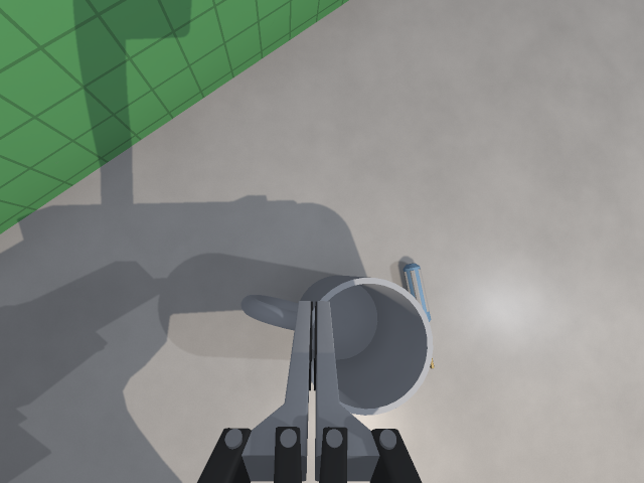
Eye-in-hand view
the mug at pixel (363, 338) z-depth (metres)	0.231
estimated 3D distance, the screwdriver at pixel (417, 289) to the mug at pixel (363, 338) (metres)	0.056
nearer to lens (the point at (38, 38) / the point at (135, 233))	point at (38, 38)
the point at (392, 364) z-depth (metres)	0.180
